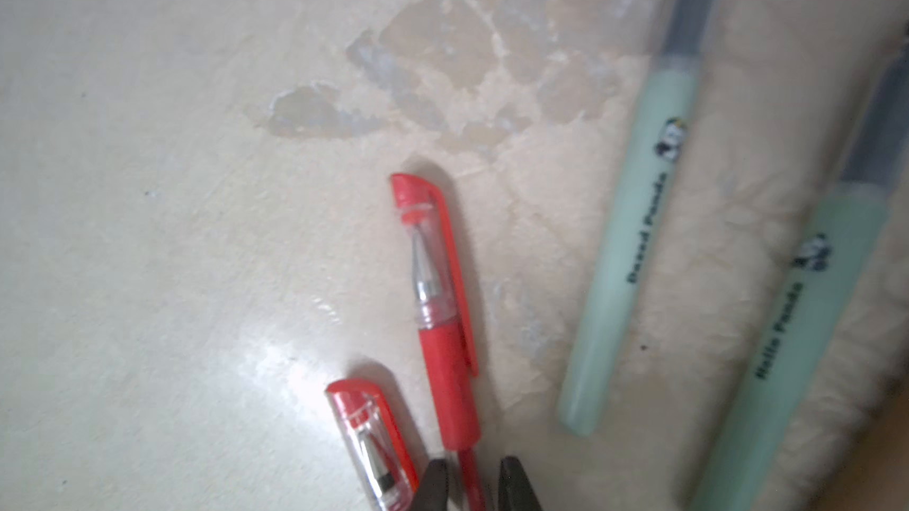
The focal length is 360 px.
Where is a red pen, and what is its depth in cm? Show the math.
Location: (364, 415)
Opposite edges: (355, 466), (405, 446)
Size in the image = √((405 − 355)² + (466 − 446)²) = 54 px
Real size ≈ 1.5 cm
Depth = focal length × real size / size in the image = 360 × 1.5 / 54 = 10.0 cm
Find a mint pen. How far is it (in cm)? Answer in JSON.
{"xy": [840, 235], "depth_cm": 7.7}
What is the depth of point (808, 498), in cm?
8.9
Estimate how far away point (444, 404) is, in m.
0.092
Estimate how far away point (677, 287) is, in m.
0.090
